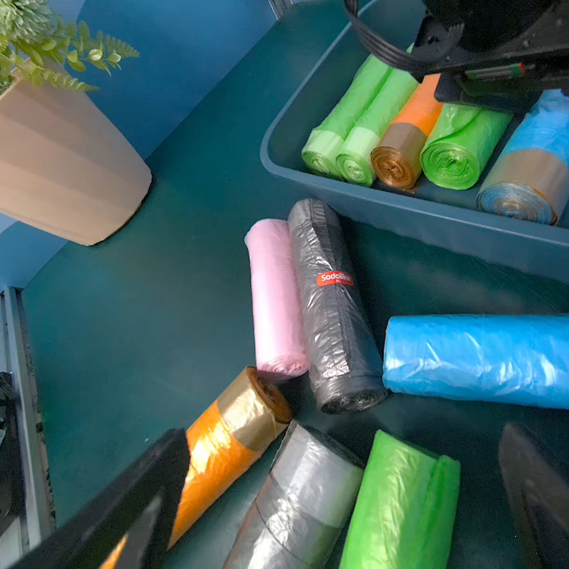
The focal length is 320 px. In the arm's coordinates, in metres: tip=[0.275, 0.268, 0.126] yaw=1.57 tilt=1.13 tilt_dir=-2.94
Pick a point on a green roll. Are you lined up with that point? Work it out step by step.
Green roll: pixel (403, 498)
Where the gripper would land if lowered straight down: (402, 481)
Offset right in the picture ≈ 0.000 m
Offset up in the picture ≈ -0.006 m
Picture right, in the arm's axes = (cos(yaw), sin(yaw)) = (cos(1.57), sin(1.57)) = (0.001, 1.000)
Picture up, in the arm's axes = (-sin(yaw), cos(yaw)) = (-1.000, 0.001)
Move = offset right × picture right + offset up × picture up = 0.000 × (0.001, 1.000) + (-0.006) × (-1.000, 0.001) = (0.006, 0.000) m
Goal = tip + move = (0.275, 0.268) + (0.006, 0.000) = (0.281, 0.268) m
Distance to move = √(0.006² + 0.000²) = 0.006 m
Lined up (within 0.02 m)? 0.006 < 0.02, so yes
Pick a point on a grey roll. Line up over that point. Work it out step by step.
Grey roll: pixel (305, 498)
Where the gripper would land if lowered straight down: (402, 481)
Offset right in the picture ≈ -0.050 m
Offset up in the picture ≈ -0.005 m
Picture right, in the arm's axes = (cos(yaw), sin(yaw)) = (cos(1.57), sin(1.57)) = (0.001, 1.000)
Picture up, in the arm's axes = (-sin(yaw), cos(yaw)) = (-1.000, 0.001)
Move = offset right × picture right + offset up × picture up = -0.050 × (0.001, 1.000) + (-0.005) × (-1.000, 0.001) = (0.005, -0.050) m
Goal = tip + move = (0.275, 0.268) + (0.005, -0.050) = (0.280, 0.218) m
Distance to move = √(0.005² + (-0.050)²) = 0.050 m
Already lined up (within 0.02 m)? 0.050 ≥ 0.02, so no
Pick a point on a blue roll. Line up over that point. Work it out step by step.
Blue roll: pixel (541, 147)
Where the gripper would land if lowered straight down: (402, 481)
Offset right in the picture ≈ 0.111 m
Offset up in the picture ≈ 0.161 m
Picture right, in the arm's axes = (cos(yaw), sin(yaw)) = (cos(1.57), sin(1.57)) = (0.001, 1.000)
Picture up, in the arm's axes = (-sin(yaw), cos(yaw)) = (-1.000, 0.001)
Move = offset right × picture right + offset up × picture up = 0.111 × (0.001, 1.000) + 0.161 × (-1.000, 0.001) = (-0.161, 0.111) m
Goal = tip + move = (0.275, 0.268) + (-0.161, 0.111) = (0.114, 0.379) m
Distance to move = √((-0.161)² + 0.111²) = 0.196 m
Already lined up (within 0.02 m)? 0.196 ≥ 0.02, so no
